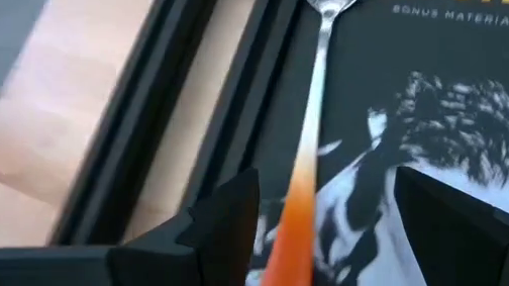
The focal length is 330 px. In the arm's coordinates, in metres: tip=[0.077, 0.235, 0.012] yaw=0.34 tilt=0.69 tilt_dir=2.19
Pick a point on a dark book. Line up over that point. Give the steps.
Dark book: at (476, 92)
Where the gripper would land: (329, 183)
Offset right in the image ≈ 0.051 m
Offset up in the image ≈ 0.027 m
Image right, in the arm's axes = (cos(yaw), sin(yaw)) = (cos(0.34), sin(0.34)) = (0.943, 0.333)
Image up, in the arm's axes = (-sin(yaw), cos(yaw)) = (-0.333, 0.943)
Move = offset right * image right + offset up * image up = 0.051 * (0.943, 0.333) + 0.027 * (-0.333, 0.943) = (0.039, 0.042) m
Target = tip + move = (0.077, 0.235) + (0.039, 0.042) = (0.116, 0.277) m
Distance to move = sqrt(0.039^2 + 0.042^2) = 0.057 m
Lined up before the move (within 0.02 m)? 0.057 >= 0.02, so no
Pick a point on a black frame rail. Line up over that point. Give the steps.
Black frame rail: at (163, 113)
Where the gripper would land: (329, 183)
Offset right in the image ≈ -0.068 m
Offset up in the image ≈ 0.030 m
Image right, in the arm's axes = (cos(yaw), sin(yaw)) = (cos(0.34), sin(0.34)) = (0.943, 0.333)
Image up, in the arm's axes = (-sin(yaw), cos(yaw)) = (-0.333, 0.943)
Move = offset right * image right + offset up * image up = -0.068 * (0.943, 0.333) + 0.030 * (-0.333, 0.943) = (-0.074, 0.006) m
Target = tip + move = (0.077, 0.235) + (-0.074, 0.006) = (0.003, 0.241) m
Distance to move = sqrt((-0.074)^2 + 0.006^2) = 0.074 m
Lined up before the move (within 0.02 m)? 0.074 >= 0.02, so no
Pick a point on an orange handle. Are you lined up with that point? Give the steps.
Orange handle: at (293, 213)
Where the gripper would land: (329, 183)
Offset right in the image ≈ -0.012 m
Offset up in the image ≈ -0.011 m
Image right, in the arm's axes = (cos(yaw), sin(yaw)) = (cos(0.34), sin(0.34)) = (0.943, 0.333)
Image up, in the arm's axes = (-sin(yaw), cos(yaw)) = (-0.333, 0.943)
Move = offset right * image right + offset up * image up = -0.012 * (0.943, 0.333) + (-0.011) * (-0.333, 0.943) = (-0.008, -0.014) m
Target = tip + move = (0.077, 0.235) + (-0.008, -0.014) = (0.069, 0.221) m
Distance to move = sqrt((-0.008)^2 + (-0.014)^2) = 0.016 m
Lined up (within 0.02 m)? 0.016 < 0.02, so yes
